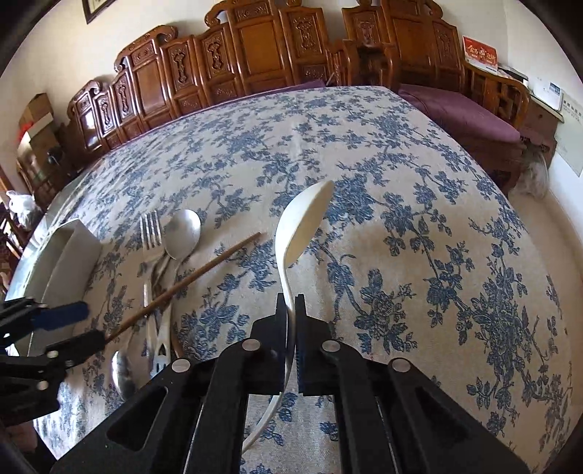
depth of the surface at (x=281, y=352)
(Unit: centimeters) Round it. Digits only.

8

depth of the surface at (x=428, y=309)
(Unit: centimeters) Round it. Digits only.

12

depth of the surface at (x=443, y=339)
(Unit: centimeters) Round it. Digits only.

11

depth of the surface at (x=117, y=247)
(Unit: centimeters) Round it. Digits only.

22

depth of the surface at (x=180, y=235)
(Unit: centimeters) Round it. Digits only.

20

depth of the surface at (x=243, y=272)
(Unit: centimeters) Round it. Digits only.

17

